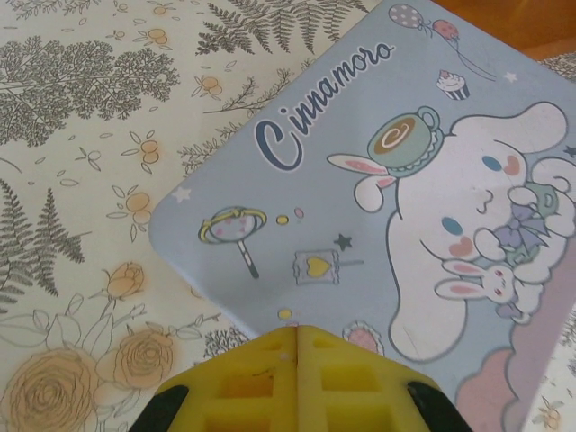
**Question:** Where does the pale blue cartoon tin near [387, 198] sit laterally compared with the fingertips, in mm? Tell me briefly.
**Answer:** Just about 32 mm right.

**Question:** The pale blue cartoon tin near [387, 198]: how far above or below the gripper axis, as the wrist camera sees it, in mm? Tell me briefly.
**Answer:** Approximately 23 mm up.

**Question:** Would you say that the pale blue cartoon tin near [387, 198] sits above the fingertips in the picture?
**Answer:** Yes.

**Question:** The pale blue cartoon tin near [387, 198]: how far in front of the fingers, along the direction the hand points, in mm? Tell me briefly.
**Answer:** About 45 mm along the axis.

